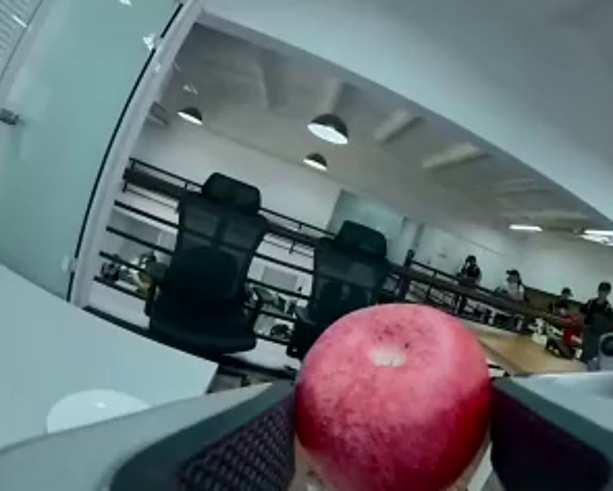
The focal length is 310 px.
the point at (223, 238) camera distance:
188 centimetres
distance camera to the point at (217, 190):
188 centimetres
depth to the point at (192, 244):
181 centimetres
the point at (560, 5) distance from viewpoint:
177 centimetres
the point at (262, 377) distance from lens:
208 centimetres
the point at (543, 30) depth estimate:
200 centimetres
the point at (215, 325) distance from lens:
161 centimetres
